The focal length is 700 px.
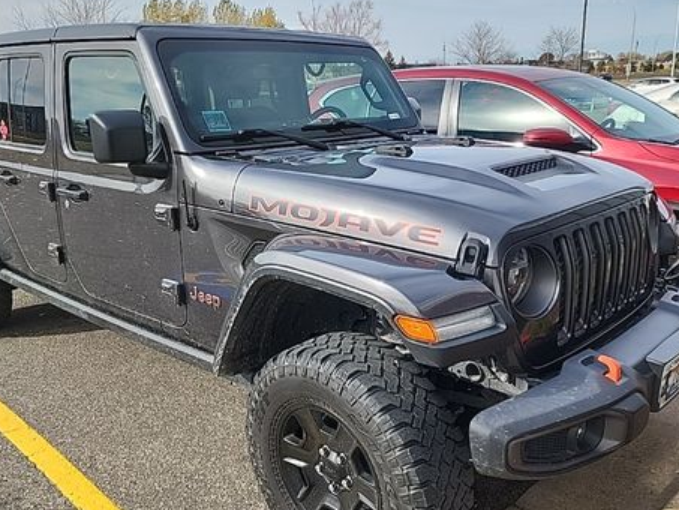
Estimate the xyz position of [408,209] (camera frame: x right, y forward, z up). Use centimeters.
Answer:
(23, 235, 15)

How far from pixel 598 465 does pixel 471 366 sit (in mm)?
1253

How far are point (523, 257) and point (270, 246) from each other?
0.90m

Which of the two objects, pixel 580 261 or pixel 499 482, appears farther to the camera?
pixel 499 482

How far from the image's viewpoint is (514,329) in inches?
85.5

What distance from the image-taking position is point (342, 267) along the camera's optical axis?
2263 mm

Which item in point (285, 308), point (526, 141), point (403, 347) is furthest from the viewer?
point (526, 141)

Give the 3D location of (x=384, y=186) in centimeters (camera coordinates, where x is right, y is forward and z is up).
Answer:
(16, 251, 24)

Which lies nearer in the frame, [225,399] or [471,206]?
[471,206]

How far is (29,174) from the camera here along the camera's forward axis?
3.91 meters

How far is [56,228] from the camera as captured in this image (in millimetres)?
3791

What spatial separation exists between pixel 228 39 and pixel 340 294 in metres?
1.67

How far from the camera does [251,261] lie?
274 centimetres

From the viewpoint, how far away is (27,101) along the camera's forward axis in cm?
392

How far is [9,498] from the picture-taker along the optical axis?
2975mm

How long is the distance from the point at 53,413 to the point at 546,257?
2765mm

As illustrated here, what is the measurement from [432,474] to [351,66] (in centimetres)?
251

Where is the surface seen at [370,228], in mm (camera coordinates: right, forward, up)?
(107, 2402, 88)

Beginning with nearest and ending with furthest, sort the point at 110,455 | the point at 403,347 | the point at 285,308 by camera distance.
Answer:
the point at 403,347, the point at 285,308, the point at 110,455

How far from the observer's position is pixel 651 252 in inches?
118

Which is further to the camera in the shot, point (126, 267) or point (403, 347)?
point (126, 267)

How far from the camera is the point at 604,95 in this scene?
5439 mm

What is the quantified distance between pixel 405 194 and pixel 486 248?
0.38 metres
